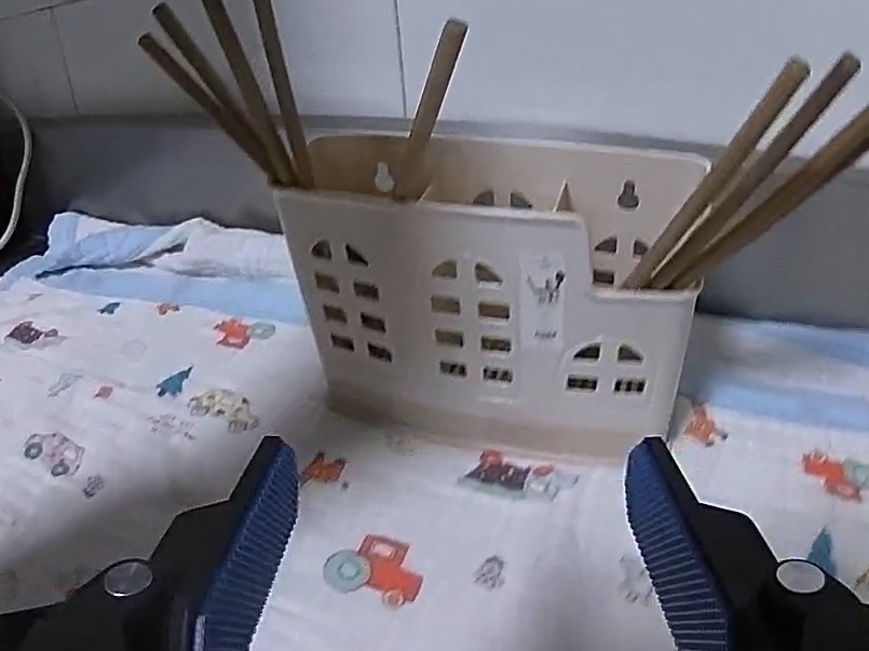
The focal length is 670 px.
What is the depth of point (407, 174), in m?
0.327
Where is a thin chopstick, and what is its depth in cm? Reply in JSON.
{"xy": [257, 110], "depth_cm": 26.8}
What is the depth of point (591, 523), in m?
0.293
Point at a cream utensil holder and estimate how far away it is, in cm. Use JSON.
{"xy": [467, 310], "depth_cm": 29.0}
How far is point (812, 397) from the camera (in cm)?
34.6
